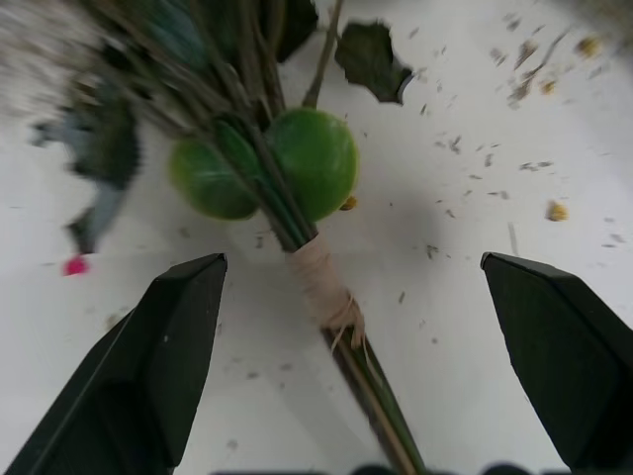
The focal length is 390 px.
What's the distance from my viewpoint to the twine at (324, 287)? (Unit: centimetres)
11.1cm
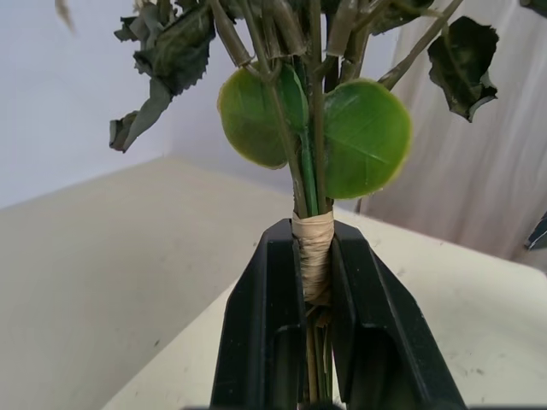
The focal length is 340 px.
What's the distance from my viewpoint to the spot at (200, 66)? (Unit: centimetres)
9.4cm
